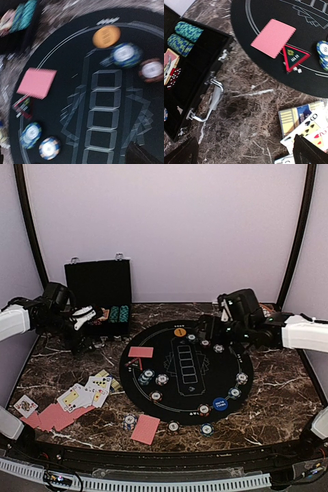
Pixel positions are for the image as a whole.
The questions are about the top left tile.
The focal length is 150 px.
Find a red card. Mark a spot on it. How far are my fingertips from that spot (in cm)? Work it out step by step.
Where the fingertips would meet: at (64, 154), depth ≈ 9.4 cm
Red card: at (37, 82), depth ≈ 34.2 cm
Forward = object depth − fingertip depth = 34.2 − 9.4 = 24.8 cm
Right of the fingertips ≈ -6.2 cm
Down from the fingertips ≈ -4.2 cm
Straight-line distance = √(forward² + right² + down²) = √(24.8² + (-6.2)² + (-4.2)²) = 25.9 cm
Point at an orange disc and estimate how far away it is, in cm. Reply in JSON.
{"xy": [106, 36], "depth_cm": 29.2}
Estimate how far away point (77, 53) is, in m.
0.319
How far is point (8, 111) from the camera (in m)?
0.370
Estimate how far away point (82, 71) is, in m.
0.299
